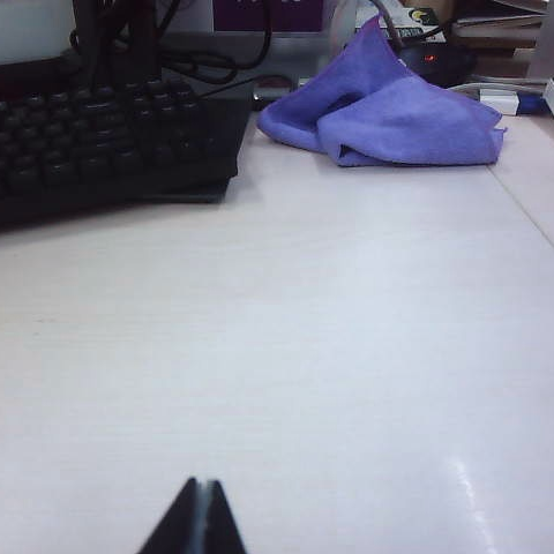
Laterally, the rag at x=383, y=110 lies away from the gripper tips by 123 mm to the right.
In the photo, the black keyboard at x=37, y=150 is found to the left of the gripper.
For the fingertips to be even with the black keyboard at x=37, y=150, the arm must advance 314 mm.
